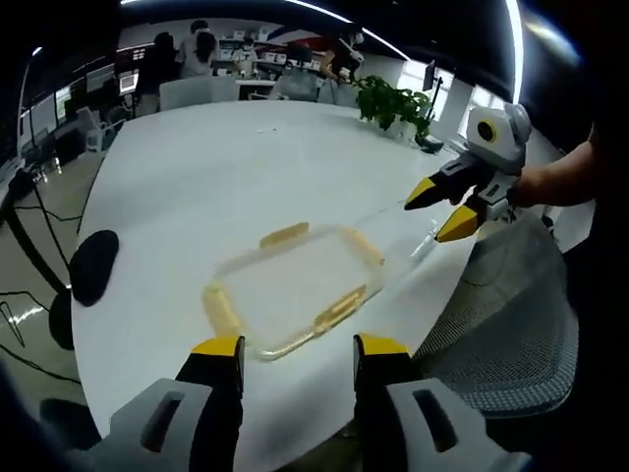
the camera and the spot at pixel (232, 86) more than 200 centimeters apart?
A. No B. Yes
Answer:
A
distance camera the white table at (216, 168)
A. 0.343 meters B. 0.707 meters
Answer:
A
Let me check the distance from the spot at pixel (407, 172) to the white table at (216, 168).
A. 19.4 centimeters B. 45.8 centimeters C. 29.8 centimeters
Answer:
B
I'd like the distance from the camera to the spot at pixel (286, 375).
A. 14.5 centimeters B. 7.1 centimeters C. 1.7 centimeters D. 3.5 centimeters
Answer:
A
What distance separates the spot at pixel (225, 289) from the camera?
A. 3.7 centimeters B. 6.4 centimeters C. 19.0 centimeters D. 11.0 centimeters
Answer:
C
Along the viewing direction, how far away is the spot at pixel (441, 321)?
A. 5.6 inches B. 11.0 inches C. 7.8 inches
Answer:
C
